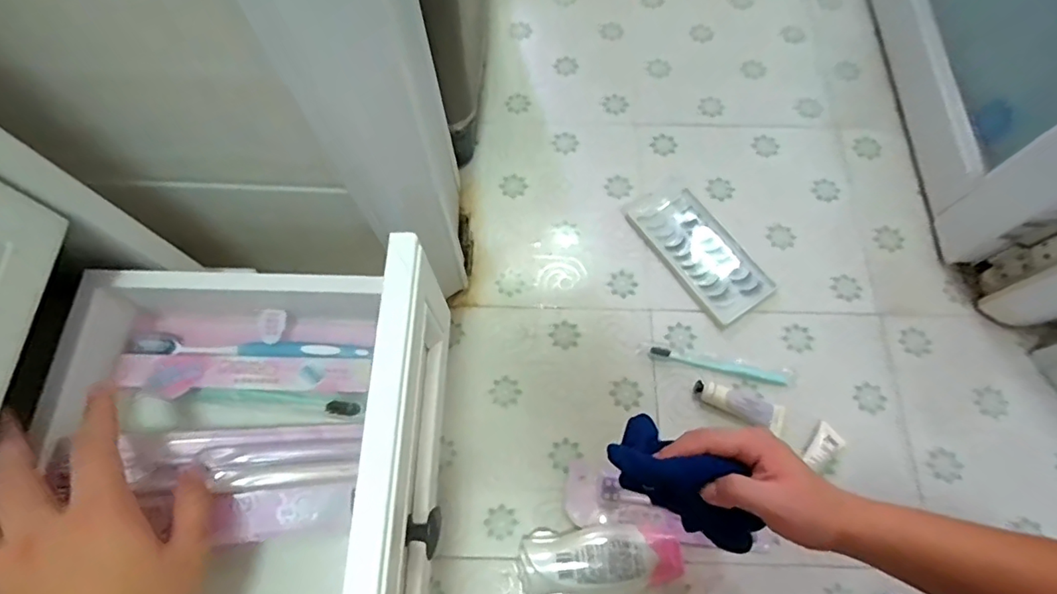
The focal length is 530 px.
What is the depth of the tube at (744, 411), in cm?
64.4
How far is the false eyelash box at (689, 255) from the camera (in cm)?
71.8
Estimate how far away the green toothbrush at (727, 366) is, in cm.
65.9
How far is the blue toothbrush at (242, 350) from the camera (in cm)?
40.6
